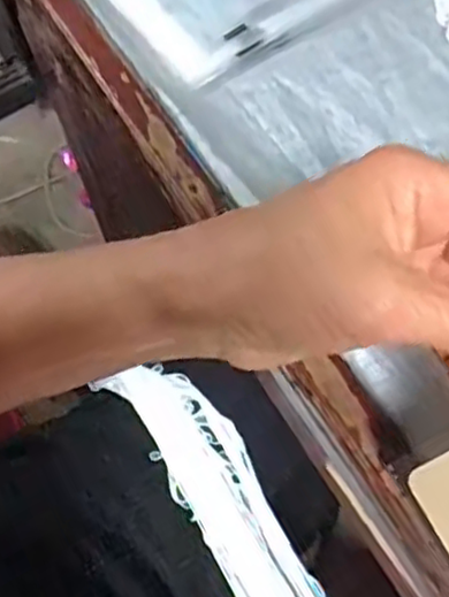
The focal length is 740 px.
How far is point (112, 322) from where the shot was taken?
263 millimetres

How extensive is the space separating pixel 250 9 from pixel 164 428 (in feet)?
0.92

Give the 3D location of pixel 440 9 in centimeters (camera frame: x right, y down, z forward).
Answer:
(12.4, -16.6, 42.5)

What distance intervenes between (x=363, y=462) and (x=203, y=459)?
212 millimetres

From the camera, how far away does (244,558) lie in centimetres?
49.4

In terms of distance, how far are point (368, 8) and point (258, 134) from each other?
0.10 metres

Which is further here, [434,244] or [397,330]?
[434,244]

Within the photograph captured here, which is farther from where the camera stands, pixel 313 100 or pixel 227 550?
pixel 227 550

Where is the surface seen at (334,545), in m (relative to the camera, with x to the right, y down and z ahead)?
(0.079, 0.180, 0.573)

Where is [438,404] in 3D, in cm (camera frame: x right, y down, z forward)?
(8.8, 4.3, 32.1)

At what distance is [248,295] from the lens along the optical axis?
24.5cm

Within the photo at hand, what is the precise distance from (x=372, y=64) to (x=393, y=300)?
0.729 ft

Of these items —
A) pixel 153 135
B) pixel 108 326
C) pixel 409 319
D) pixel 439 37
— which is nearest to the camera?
pixel 409 319

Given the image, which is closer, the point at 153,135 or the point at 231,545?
the point at 153,135

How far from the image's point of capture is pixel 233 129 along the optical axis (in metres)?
0.40

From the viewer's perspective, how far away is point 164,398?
1.742 feet

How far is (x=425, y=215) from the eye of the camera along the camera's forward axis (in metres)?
0.26

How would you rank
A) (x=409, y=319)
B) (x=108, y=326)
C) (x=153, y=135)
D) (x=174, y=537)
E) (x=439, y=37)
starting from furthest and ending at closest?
(x=174, y=537), (x=439, y=37), (x=153, y=135), (x=108, y=326), (x=409, y=319)

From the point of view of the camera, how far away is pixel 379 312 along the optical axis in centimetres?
24.0

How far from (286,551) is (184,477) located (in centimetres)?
8.4

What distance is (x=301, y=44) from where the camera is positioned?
0.42 m

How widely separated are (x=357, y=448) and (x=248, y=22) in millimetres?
239

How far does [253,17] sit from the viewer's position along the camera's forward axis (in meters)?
0.41
